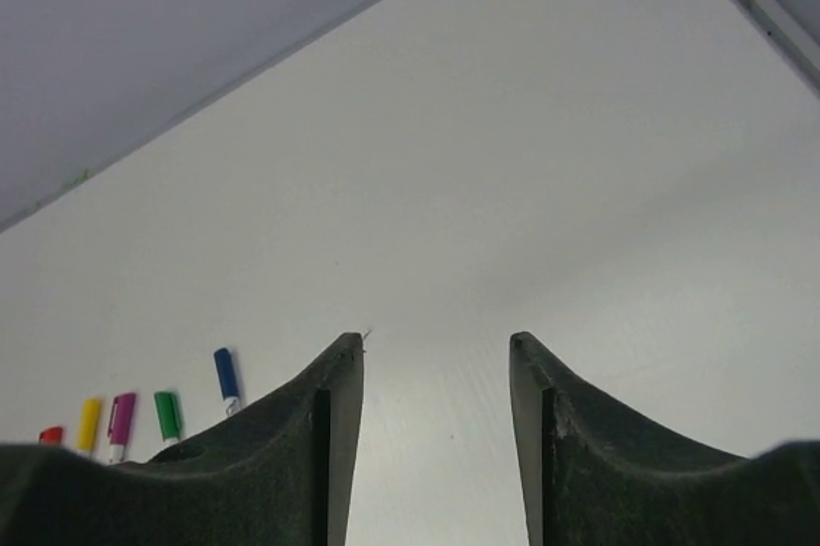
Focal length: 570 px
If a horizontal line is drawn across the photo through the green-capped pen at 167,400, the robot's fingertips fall above it.
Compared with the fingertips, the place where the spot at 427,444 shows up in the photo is lower.
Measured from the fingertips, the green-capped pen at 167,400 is 36.8 centimeters away.
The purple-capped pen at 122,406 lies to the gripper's left.
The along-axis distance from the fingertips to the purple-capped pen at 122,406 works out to 12.7 centimeters.
